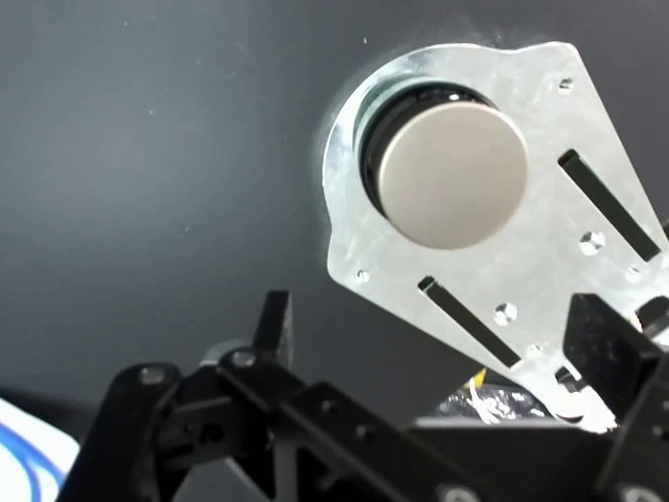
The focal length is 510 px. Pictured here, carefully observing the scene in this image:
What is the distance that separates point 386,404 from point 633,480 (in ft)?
1.09

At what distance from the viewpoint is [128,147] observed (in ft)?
1.02

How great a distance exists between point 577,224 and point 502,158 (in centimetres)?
14.0

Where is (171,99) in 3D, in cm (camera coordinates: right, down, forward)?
(-9.5, -8.9, 30.0)

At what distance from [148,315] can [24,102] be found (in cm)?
15.3

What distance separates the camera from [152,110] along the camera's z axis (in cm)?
30.3

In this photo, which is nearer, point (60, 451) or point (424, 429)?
point (424, 429)

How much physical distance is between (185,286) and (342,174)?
0.13m

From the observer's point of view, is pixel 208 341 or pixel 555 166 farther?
pixel 208 341

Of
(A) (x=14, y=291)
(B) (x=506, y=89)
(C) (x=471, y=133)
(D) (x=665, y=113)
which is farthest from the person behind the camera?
(A) (x=14, y=291)

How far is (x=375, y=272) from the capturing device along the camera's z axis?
336 millimetres

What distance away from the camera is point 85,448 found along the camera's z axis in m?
0.09

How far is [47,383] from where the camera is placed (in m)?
0.38

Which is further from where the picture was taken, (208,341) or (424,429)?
(208,341)

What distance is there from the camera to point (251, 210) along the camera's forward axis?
32.8 centimetres

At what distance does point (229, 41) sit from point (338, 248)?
5.44 inches

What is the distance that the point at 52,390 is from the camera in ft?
1.26

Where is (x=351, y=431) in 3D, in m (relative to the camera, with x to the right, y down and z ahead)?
(0.003, 0.030, 0.085)

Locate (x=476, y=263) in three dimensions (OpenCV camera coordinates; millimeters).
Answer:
(91, 8, 329)

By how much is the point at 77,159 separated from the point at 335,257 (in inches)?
6.70

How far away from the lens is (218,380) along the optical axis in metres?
0.11

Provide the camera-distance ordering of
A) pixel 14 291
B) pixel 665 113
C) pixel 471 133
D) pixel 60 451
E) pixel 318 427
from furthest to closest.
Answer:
pixel 60 451 → pixel 14 291 → pixel 665 113 → pixel 471 133 → pixel 318 427

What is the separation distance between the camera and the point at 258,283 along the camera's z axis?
0.35 meters
